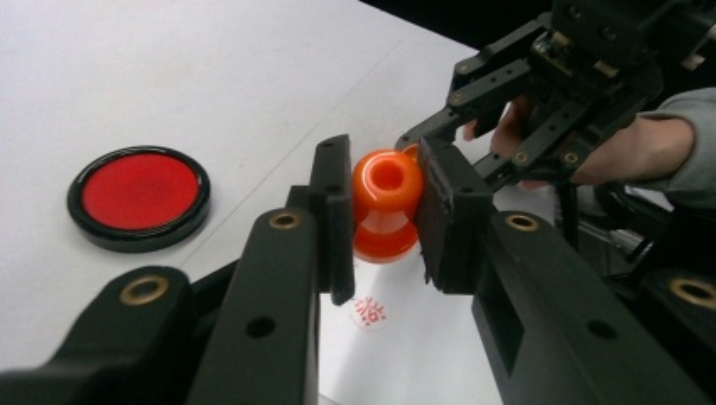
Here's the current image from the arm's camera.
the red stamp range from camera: 0.196 m
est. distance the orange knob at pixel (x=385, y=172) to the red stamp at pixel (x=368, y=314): 0.117 m
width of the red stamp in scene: 0.019 m
